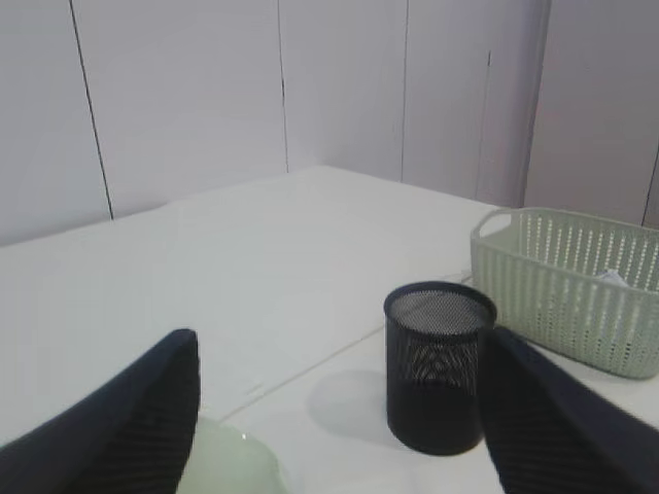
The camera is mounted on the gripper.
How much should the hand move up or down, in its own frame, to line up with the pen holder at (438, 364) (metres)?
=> down by 0.142
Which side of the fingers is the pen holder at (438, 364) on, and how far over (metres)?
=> right by 0.071
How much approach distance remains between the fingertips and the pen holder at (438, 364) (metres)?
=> 0.196
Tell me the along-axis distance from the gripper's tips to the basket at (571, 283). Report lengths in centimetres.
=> 30.0
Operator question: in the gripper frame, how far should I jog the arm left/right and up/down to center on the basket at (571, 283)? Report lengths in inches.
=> right by 8.1, down by 5.2
